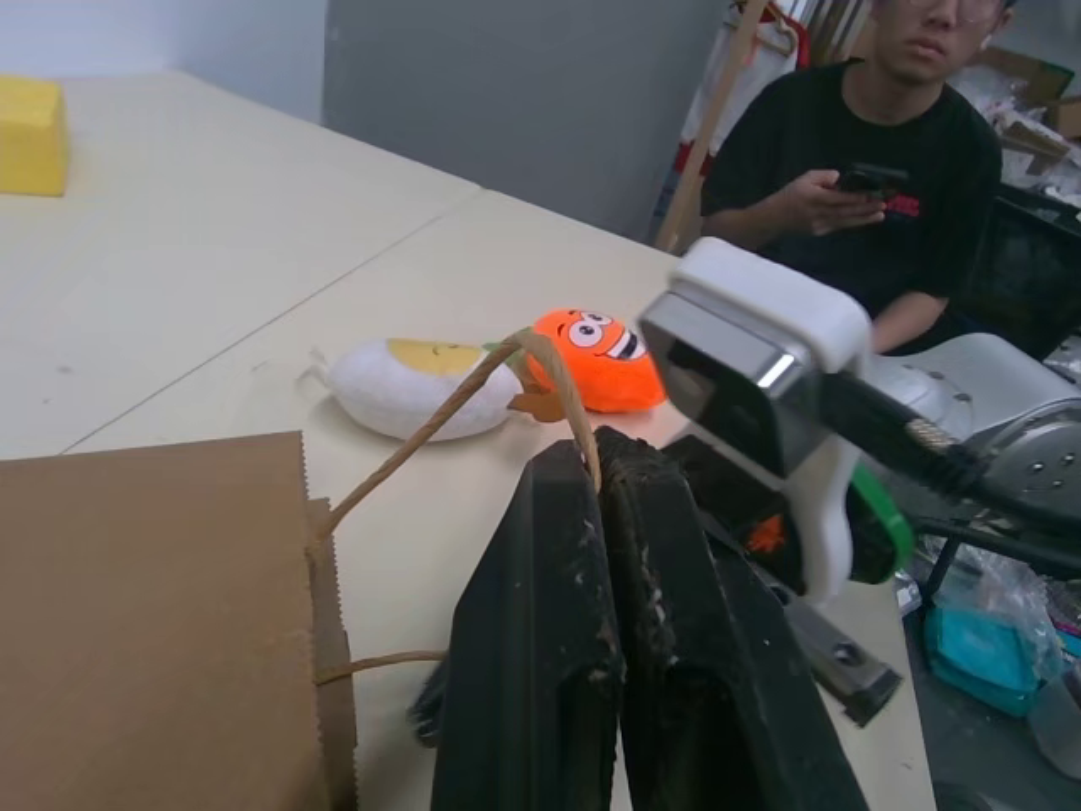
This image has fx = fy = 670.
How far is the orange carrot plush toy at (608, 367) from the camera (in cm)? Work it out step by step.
Actual size ≈ 7.5 cm
Endpoints: (570, 309), (637, 410)
Size in pixels = √((637 - 570)² + (410 - 309)²) = 121 px
Distance = focal length × actual size / size in pixels = 670 × 7.5 / 121 = 41.5 cm
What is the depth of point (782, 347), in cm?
12.9
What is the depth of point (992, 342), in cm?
24.3
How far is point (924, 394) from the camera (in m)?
0.221
